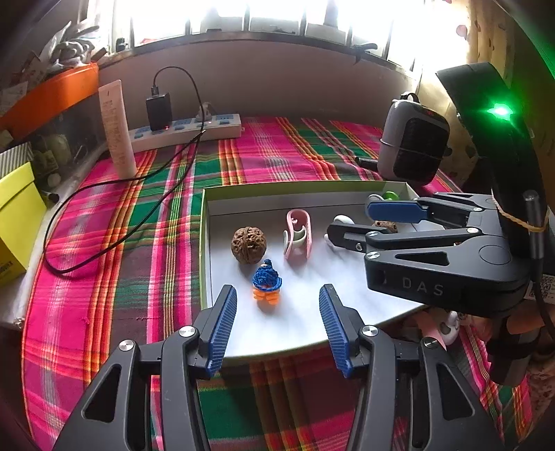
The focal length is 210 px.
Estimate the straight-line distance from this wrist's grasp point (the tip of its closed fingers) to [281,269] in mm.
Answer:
45

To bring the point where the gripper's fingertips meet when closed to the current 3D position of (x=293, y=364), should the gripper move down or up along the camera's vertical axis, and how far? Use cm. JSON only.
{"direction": "down", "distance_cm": 5.2}

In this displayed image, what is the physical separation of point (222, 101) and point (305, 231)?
1.370 ft

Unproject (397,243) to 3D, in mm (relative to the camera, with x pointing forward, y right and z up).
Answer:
(103, 65, -4)

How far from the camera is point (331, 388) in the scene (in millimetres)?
114

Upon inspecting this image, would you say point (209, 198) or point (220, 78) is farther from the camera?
point (220, 78)

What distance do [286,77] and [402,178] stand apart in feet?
1.202

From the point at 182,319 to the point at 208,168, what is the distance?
20.4cm

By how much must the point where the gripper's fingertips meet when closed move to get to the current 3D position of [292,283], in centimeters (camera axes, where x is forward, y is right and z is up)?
(3.7, 1.2, -0.4)

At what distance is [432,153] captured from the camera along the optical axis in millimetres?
244

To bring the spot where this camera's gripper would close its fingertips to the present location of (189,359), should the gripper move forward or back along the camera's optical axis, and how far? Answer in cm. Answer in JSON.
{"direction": "back", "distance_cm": 6.6}

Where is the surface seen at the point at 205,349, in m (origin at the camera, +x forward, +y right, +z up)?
(0.070, -0.027, -0.043)

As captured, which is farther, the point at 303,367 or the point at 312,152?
the point at 312,152

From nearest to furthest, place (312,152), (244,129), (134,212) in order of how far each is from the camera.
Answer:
(134,212)
(312,152)
(244,129)

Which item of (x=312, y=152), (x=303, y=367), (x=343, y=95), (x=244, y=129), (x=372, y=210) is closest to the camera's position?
(x=303, y=367)

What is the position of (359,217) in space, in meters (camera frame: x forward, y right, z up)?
(0.227, 0.092, 0.021)

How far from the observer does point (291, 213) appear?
7.65 inches

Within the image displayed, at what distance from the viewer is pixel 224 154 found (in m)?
0.297

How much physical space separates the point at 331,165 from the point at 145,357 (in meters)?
0.302

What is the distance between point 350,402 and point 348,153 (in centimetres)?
36.1

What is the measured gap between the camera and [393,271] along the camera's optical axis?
0.085 m

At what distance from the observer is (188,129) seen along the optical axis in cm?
31.5

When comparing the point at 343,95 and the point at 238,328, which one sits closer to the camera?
the point at 238,328

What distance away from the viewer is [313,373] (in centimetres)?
12.2

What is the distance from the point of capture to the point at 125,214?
201 millimetres

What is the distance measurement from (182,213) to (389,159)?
282 millimetres

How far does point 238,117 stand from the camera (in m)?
0.358
